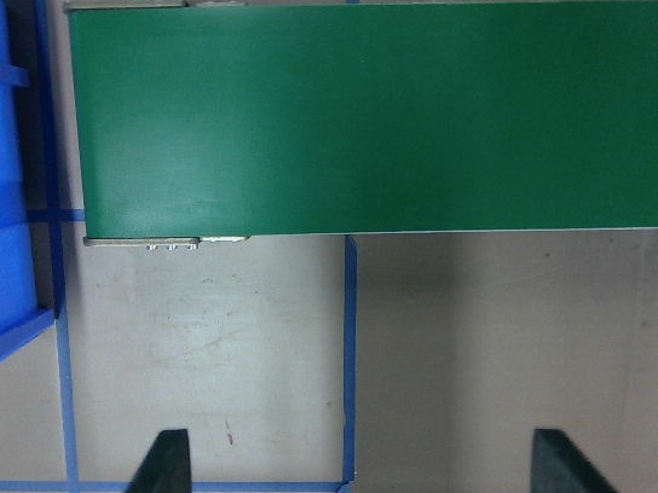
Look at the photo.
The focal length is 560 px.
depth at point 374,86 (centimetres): 37.2
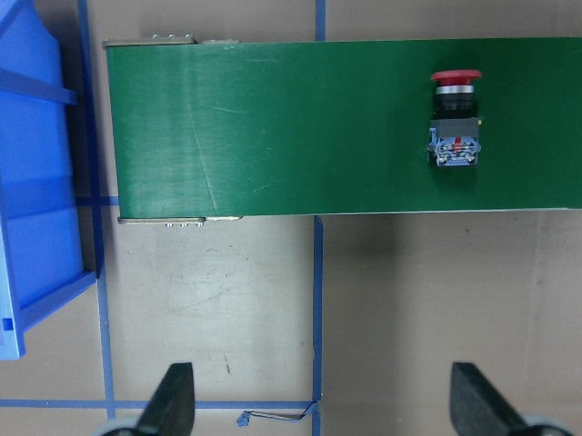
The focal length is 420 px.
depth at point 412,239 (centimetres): 45.9
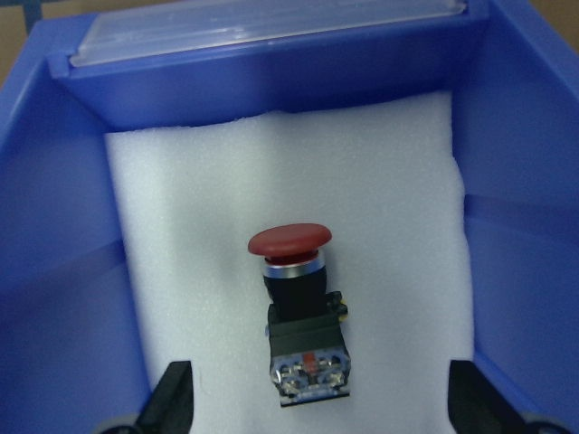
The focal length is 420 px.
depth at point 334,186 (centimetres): 21.0
